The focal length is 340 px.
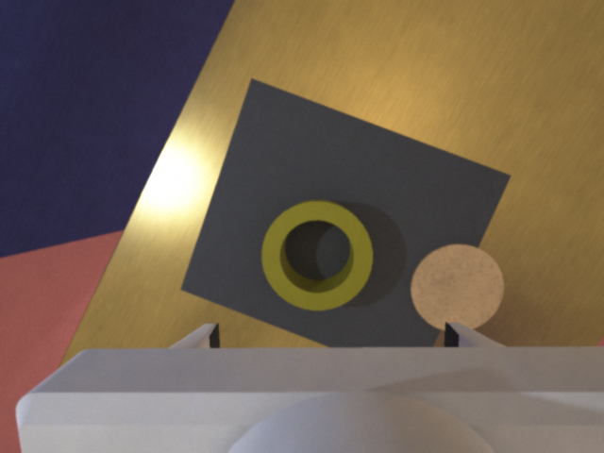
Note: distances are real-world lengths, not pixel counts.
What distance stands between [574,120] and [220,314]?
1.476 ft

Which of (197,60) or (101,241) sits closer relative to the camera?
(197,60)

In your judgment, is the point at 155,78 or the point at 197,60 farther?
the point at 197,60

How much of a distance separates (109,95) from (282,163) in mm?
540

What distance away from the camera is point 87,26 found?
0.58m

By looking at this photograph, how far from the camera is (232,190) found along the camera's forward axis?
396 mm

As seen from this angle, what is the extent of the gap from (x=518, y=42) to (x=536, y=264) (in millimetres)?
240

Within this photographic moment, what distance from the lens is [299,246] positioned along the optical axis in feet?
1.31

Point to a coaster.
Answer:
(457, 286)

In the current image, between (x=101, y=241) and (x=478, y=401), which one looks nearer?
(x=478, y=401)

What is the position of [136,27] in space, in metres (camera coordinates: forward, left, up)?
(0.685, 0.331, 0.397)

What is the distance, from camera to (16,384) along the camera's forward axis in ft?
4.36

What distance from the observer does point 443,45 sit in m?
0.36

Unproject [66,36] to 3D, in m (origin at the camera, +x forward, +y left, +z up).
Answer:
(0.554, 0.381, 0.308)

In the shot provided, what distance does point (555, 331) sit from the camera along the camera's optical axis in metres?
0.39

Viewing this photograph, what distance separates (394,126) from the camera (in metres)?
0.38

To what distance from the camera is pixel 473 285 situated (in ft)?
1.27

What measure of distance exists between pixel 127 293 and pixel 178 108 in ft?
2.43
